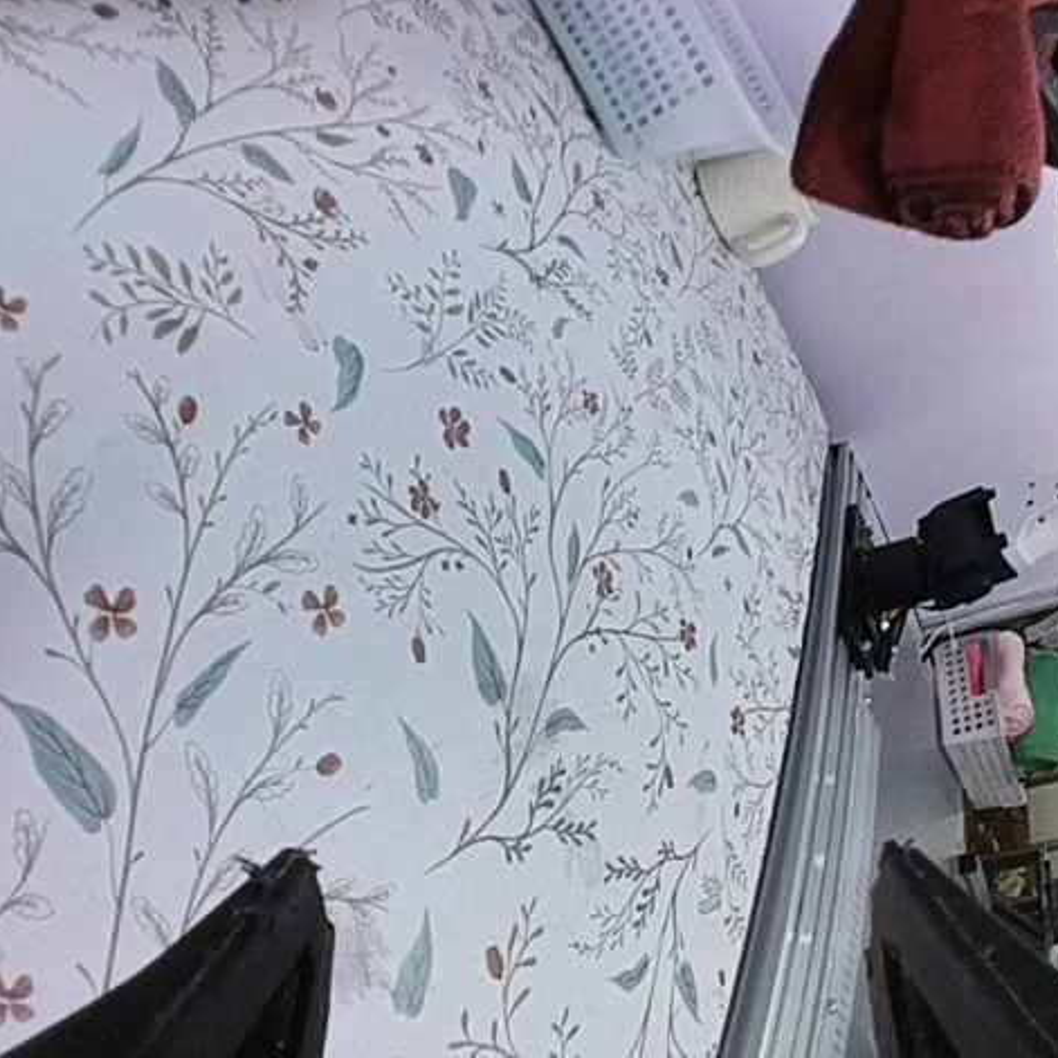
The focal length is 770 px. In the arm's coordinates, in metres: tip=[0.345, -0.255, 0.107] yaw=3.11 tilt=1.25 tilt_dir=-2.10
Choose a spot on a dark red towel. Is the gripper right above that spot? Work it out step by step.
Dark red towel: at (922, 135)
Going straight down, the gripper lands at: (217, 873)
Offset right in the image ≈ 0.057 m
Offset up in the image ≈ 0.191 m
Image right, in the arm's axes = (cos(yaw), sin(yaw)) = (cos(3.11), sin(3.11)) = (-1.000, 0.032)
Image up, in the arm's axes = (-sin(yaw), cos(yaw)) = (-0.032, -1.000)
Move = offset right × image right + offset up × image up = 0.057 × (-1.000, 0.032) + 0.191 × (-0.032, -1.000) = (-0.063, -0.189) m
New position = tip + move = (0.345, -0.255) + (-0.063, -0.189) = (0.282, -0.444) m
Length of the move = √((-0.063)² + (-0.189)²) = 0.199 m
Lined up (within 0.02 m)? 0.199 ≥ 0.02, so no
